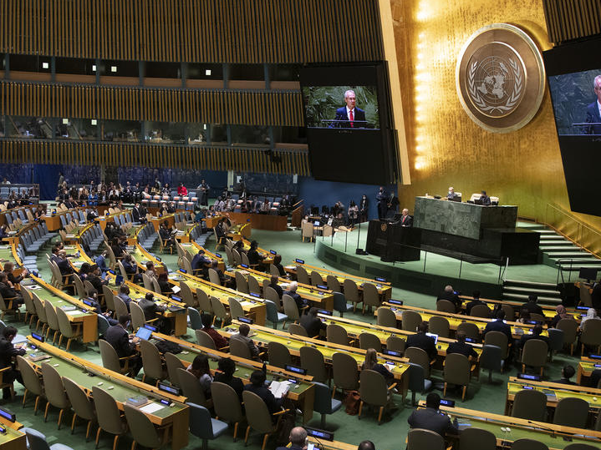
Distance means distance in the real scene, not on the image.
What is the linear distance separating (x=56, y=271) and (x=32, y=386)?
662 centimetres

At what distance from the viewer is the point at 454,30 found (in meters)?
22.5

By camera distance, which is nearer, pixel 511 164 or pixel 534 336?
pixel 534 336

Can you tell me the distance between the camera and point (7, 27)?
89.0 ft

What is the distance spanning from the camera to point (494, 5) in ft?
68.7

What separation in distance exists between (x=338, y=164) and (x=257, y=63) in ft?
20.4

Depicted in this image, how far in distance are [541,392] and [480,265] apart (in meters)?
10.8

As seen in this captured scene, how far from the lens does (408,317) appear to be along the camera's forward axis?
12.0 meters

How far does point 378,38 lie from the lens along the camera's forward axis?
25362mm

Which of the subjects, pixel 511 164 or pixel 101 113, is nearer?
pixel 511 164

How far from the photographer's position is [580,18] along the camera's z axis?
16.3m

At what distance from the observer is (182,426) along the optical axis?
718 centimetres

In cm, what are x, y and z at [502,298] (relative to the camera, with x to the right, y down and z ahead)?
(491, 179, 1564)

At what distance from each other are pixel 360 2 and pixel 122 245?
1412cm

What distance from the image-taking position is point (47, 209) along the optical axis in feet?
78.8

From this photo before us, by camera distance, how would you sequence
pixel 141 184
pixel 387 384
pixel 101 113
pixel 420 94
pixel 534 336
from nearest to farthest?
1. pixel 387 384
2. pixel 534 336
3. pixel 420 94
4. pixel 101 113
5. pixel 141 184

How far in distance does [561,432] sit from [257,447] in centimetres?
348

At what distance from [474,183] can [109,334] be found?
16192 mm

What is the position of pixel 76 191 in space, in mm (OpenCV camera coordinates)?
(-10675, -1581, 30825)

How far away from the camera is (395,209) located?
24.7 m

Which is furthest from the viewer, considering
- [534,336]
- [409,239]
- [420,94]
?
[420,94]

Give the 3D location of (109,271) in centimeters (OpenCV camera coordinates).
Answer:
(-430, 106, 1452)

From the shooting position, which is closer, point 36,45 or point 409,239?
point 409,239
